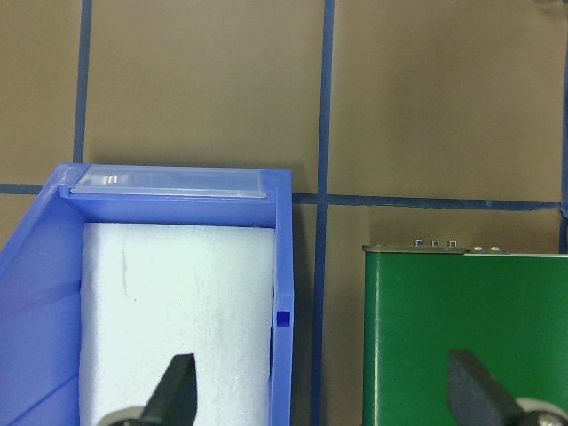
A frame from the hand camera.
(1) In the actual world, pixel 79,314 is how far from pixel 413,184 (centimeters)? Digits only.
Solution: 33.4
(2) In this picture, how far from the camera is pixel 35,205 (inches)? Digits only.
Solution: 12.5
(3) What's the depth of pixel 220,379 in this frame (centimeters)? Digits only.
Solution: 36.8
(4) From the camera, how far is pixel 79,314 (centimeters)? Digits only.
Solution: 36.5
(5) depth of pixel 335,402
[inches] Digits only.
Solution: 15.9
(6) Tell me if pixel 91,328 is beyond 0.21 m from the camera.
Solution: Yes.
